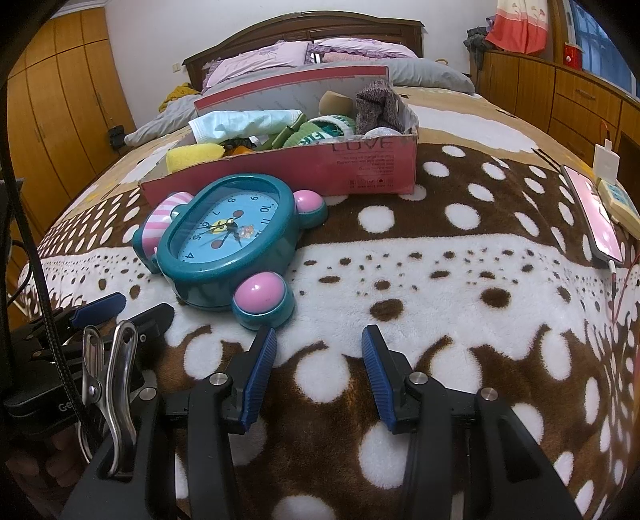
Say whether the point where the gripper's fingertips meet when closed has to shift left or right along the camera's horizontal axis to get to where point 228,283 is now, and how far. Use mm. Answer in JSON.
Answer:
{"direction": "left", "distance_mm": 49}

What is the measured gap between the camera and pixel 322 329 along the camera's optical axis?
0.402 ft

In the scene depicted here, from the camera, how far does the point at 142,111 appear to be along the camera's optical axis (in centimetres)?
175.6

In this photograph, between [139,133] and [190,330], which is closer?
[190,330]

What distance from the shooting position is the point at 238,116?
0.220 meters

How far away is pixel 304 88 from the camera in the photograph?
0.252 meters

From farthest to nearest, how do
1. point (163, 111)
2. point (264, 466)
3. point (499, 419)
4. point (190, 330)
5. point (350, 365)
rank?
point (163, 111) → point (190, 330) → point (350, 365) → point (264, 466) → point (499, 419)

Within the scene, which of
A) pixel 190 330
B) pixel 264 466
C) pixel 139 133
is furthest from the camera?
pixel 139 133

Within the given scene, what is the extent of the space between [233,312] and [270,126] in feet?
0.669

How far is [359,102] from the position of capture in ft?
0.681

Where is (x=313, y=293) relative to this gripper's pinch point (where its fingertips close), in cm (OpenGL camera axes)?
(-0.5, 2.3, -0.9)

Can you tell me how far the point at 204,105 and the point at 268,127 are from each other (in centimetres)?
14.8

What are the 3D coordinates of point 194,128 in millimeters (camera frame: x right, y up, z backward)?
(-133, 148, -204)

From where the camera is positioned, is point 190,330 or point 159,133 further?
point 159,133

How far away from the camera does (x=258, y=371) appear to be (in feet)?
0.281

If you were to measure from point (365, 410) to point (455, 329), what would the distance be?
59 millimetres

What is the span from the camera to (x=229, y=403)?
0.223 feet

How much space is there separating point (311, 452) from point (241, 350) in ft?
0.204

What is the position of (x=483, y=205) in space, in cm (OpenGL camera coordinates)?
(13.2, 5.2, -16.3)

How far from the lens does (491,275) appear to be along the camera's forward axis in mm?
121

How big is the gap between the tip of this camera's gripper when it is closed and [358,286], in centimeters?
3.4

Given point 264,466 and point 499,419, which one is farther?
point 264,466

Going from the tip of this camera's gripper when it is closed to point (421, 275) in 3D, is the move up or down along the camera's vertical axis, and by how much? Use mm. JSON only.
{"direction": "up", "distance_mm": 33}

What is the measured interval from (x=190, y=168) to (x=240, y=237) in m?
0.096

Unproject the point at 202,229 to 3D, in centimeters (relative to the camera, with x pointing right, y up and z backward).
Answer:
(-8.2, 2.7, -15.7)

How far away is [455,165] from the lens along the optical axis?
20.5 cm

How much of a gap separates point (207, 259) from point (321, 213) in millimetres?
84
